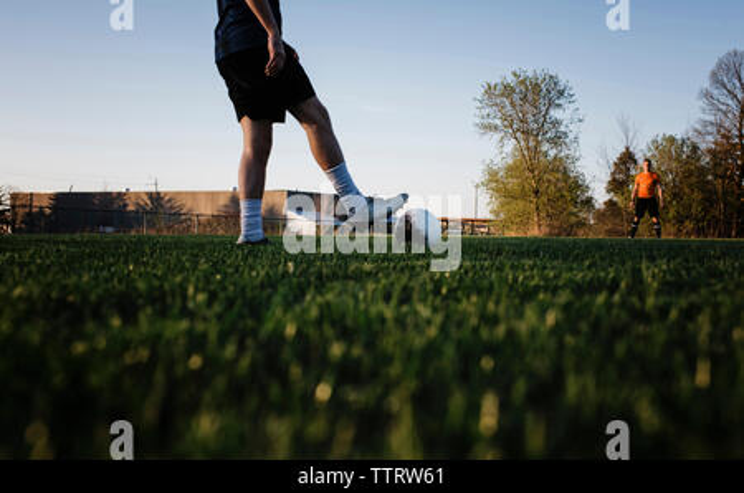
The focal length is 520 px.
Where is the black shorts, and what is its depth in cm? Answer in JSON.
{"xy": [263, 86], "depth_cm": 223.8}
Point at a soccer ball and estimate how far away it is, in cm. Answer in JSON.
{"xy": [419, 229], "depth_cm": 249.8}
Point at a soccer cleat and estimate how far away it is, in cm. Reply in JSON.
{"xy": [376, 209], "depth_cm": 245.7}
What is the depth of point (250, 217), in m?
2.442
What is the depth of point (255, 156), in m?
2.300
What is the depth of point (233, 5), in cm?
227.6
